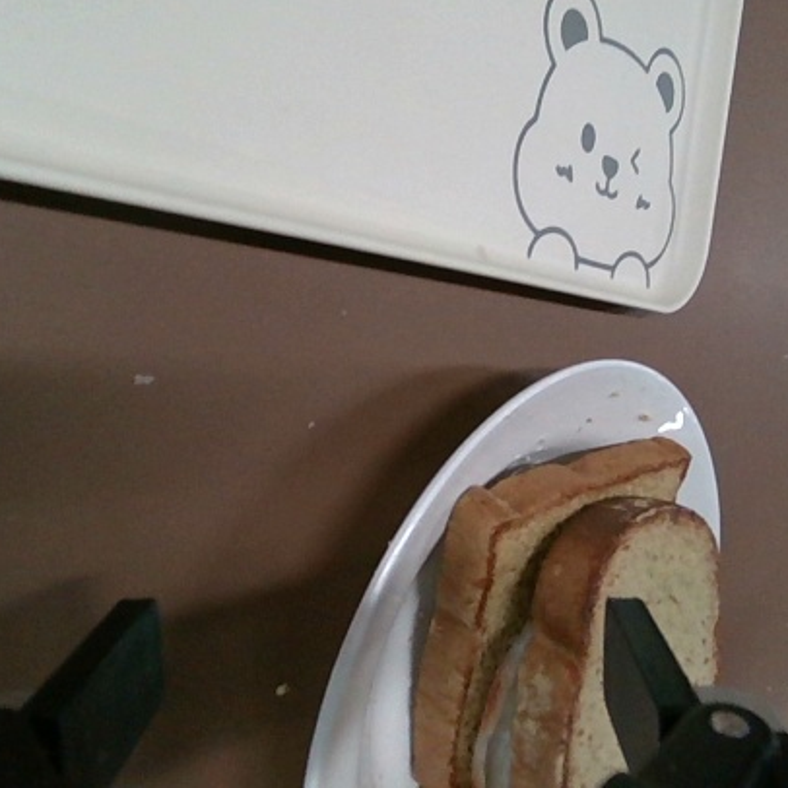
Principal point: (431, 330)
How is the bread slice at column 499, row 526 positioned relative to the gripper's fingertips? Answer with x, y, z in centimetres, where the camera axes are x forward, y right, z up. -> (4.6, 2.9, 0.7)
